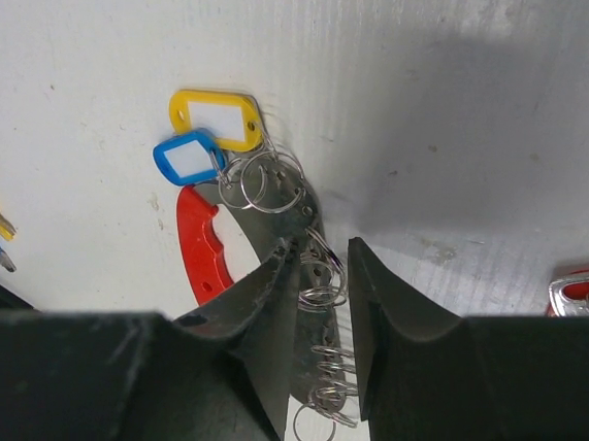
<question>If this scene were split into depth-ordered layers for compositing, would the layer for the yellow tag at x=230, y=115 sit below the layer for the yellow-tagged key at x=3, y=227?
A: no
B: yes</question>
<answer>A</answer>
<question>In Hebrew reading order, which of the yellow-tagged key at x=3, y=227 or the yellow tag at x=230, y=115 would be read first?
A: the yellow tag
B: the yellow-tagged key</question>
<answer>A</answer>
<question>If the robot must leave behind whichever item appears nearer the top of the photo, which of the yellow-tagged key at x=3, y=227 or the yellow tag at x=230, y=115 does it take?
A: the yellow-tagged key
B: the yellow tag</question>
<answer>A</answer>
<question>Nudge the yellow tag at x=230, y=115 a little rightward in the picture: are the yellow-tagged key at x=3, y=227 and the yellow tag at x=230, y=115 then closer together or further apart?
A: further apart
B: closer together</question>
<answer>A</answer>
